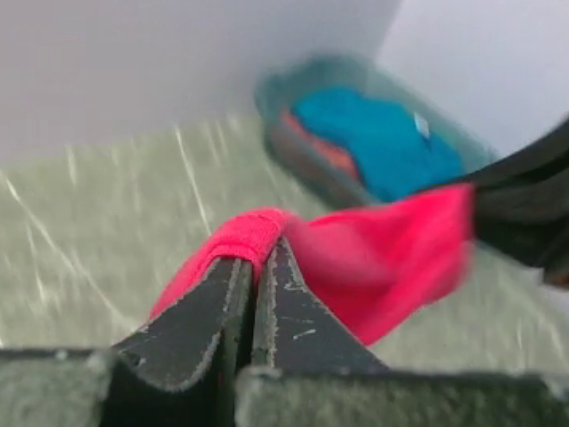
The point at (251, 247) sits 13.1 cm from the camera.
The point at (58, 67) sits 69.3 cm from the camera.
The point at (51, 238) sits 69.2 cm from the camera.
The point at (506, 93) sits 85.2 cm from the camera.
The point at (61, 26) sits 65.6 cm from the camera.
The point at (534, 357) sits 77.3 cm from the camera.
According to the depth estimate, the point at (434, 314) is 77.4 cm from the camera.
